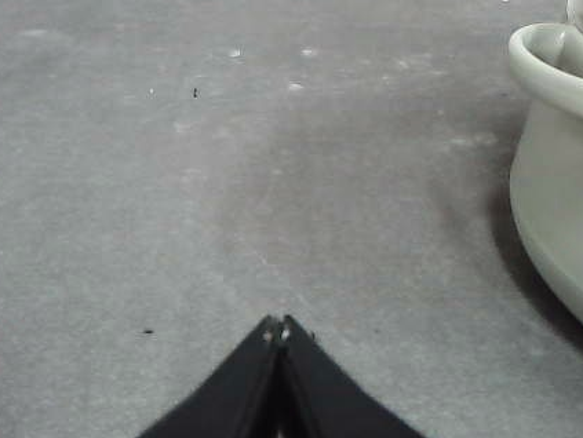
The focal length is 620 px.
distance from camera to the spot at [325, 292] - 29.8 cm
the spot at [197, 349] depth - 26.7 cm
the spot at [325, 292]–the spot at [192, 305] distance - 6.3 cm
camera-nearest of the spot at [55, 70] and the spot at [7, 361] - The spot at [7, 361]
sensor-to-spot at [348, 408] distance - 9.1 cm
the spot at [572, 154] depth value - 24.5 cm
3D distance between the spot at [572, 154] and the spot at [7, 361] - 24.1 cm
